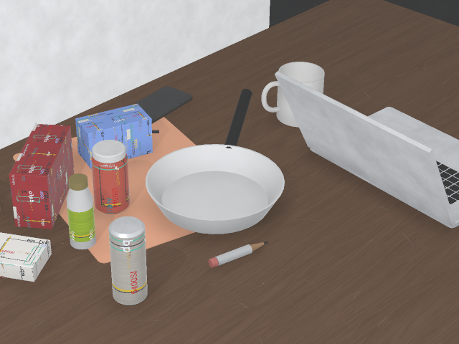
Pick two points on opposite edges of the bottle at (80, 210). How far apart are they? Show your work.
True span ≈ 4.1 cm
Edge pixels: (68, 212), (93, 210)
Apparent span = sqrt((93 - 68)^2 + (212 - 210)^2) = 25 px
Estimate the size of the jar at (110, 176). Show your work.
True span ≈ 12.7 cm
Edge pixels: (108, 139), (113, 213)
Apparent span = sqrt((113 - 108)^2 + (213 - 139)^2) = 74 px
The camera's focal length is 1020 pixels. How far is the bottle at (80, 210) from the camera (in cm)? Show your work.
Distance from the camera = focal length * true span / apparent span = 1020 * 4.1 / 25 = 167.3 cm
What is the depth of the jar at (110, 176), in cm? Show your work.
Distance from the camera = focal length * true span / apparent span = 1020 * 12.7 / 74 = 175.1 cm
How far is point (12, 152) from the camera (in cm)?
192.2
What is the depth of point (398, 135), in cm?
161.0
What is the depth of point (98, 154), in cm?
169.4
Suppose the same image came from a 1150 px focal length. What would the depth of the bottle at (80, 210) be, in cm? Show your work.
Distance from the camera = focal length * true span / apparent span = 1150 * 4.1 / 25 = 188.6 cm
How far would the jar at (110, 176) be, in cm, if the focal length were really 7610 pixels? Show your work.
Distance from the camera = focal length * true span / apparent span = 7610 * 12.7 / 74 = 1306.0 cm
